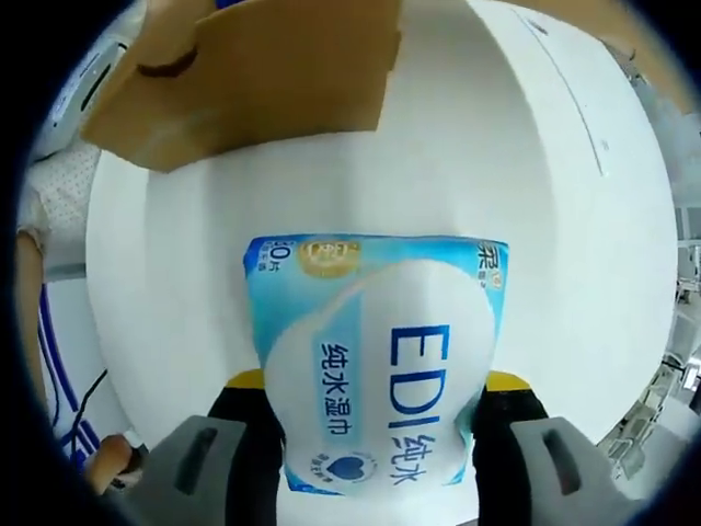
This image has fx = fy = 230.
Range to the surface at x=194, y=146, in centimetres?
9.2 cm
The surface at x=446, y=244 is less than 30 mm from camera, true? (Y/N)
N
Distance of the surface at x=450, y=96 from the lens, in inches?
4.6 in
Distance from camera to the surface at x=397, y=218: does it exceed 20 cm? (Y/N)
N
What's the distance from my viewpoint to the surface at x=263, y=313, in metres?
0.064 m
